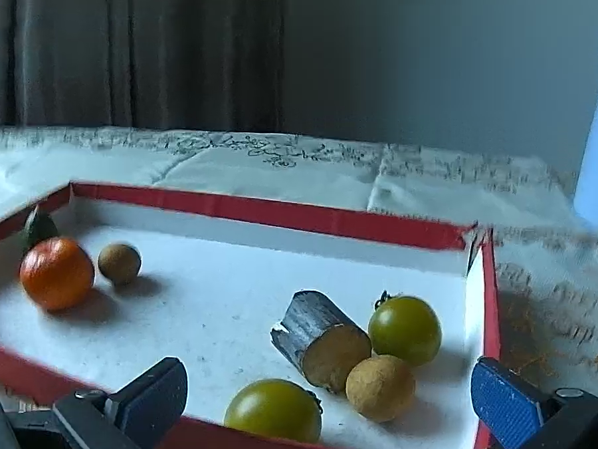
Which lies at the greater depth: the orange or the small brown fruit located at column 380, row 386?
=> orange
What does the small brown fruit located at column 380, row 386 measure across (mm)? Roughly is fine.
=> 28
